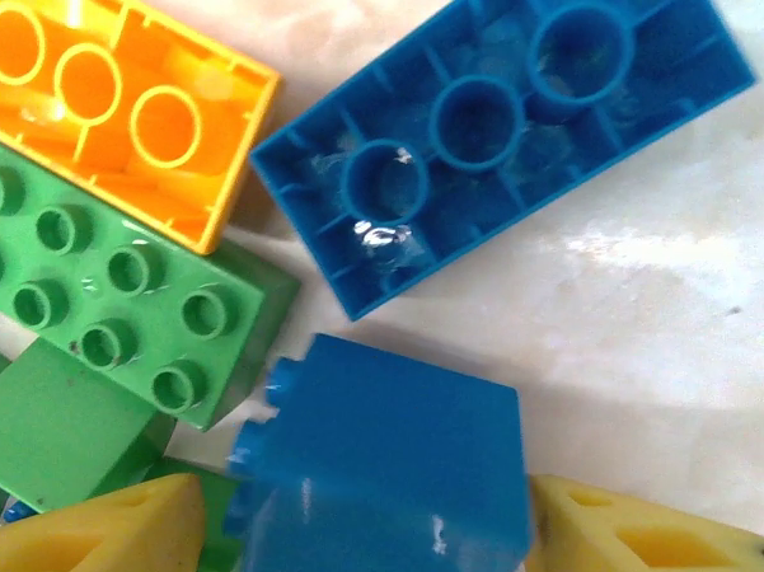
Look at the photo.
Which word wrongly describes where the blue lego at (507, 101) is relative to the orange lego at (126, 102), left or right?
left
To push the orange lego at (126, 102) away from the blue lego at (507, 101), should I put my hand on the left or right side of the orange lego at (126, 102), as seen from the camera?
right
